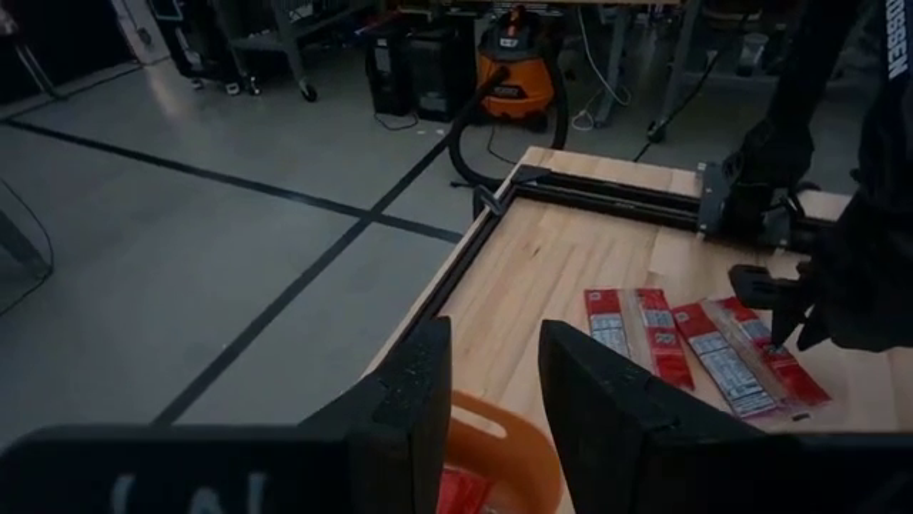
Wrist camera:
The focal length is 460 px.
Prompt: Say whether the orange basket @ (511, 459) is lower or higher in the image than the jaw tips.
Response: Lower

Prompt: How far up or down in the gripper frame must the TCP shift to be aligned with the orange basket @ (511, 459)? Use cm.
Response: Down 25.0cm

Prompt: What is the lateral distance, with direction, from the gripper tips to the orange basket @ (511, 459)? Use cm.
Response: Right 3.5cm

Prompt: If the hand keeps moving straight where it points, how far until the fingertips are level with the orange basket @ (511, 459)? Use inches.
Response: Approx. 9.0in

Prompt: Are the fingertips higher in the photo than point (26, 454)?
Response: Yes

